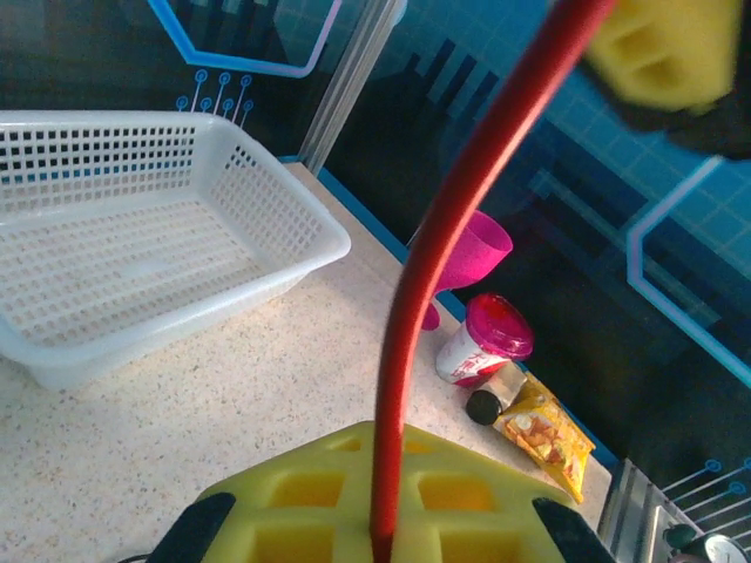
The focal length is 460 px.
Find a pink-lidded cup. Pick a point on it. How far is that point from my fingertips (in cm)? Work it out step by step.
Where the fingertips would meet: at (381, 448), depth ≈ 9.3 cm
Pink-lidded cup: at (494, 337), depth ≈ 53.4 cm
Ahead = object depth - fingertip depth = 53.4 - 9.3 = 44.1 cm
Right of the fingertips ≈ 13.8 cm
Down from the fingertips ≈ 3.2 cm
Total distance = √(ahead² + right² + down²) = √(44.1² + 13.8² + 3.2²) = 46.3 cm
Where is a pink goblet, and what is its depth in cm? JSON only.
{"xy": [484, 245], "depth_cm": 55.0}
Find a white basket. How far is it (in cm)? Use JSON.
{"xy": [153, 225], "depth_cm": 53.0}
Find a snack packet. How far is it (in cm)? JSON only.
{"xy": [535, 422], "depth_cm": 55.5}
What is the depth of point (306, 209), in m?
0.544
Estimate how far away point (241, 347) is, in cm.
48.1
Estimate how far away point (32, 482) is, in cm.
31.6
